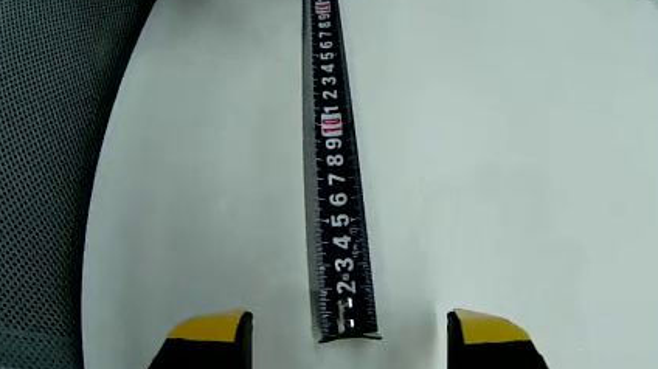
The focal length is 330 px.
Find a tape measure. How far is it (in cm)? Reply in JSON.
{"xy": [345, 310], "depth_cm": 12.4}
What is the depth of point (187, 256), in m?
0.149
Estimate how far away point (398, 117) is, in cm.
18.1
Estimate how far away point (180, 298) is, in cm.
14.0
